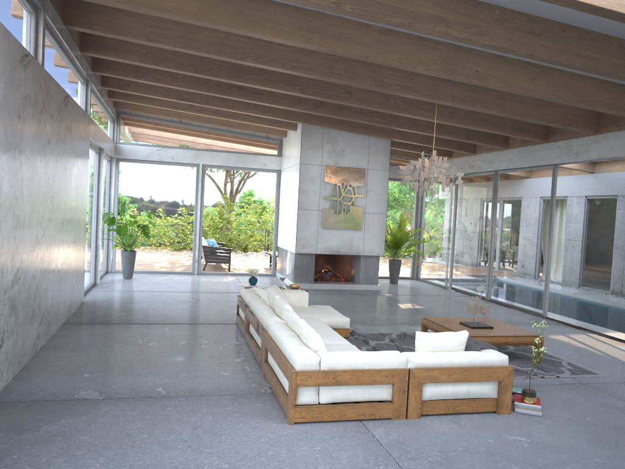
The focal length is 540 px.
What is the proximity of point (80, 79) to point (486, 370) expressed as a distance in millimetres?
7101

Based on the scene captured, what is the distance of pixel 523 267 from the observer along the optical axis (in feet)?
34.0

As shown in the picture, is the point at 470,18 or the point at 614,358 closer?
the point at 470,18

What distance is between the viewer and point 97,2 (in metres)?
5.61

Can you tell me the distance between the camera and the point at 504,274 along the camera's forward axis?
11.0m

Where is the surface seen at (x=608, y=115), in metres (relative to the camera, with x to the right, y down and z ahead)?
(4.53, -1.82, 8.28)

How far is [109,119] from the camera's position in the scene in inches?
473

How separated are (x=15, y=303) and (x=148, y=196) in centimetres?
816

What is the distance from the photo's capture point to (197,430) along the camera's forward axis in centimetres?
401

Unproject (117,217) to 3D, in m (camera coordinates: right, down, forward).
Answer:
(-4.58, -0.41, 12.72)

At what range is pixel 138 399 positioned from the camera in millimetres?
4578

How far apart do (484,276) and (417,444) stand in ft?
27.1

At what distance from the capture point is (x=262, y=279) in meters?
12.8

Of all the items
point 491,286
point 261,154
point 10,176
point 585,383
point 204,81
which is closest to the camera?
point 10,176

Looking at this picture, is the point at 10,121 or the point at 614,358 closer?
the point at 10,121

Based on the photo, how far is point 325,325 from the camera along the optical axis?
6540 millimetres

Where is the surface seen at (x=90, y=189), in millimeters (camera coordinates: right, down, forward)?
(-4057, -818, 9870)

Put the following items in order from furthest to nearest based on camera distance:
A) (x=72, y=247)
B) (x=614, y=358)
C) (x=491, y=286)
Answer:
1. (x=491, y=286)
2. (x=72, y=247)
3. (x=614, y=358)

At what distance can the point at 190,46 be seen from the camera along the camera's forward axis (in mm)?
6889

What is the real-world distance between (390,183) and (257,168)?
3559 mm

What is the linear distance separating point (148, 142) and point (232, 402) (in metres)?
9.50

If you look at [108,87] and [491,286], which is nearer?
[108,87]

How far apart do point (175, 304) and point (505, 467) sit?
6.50m
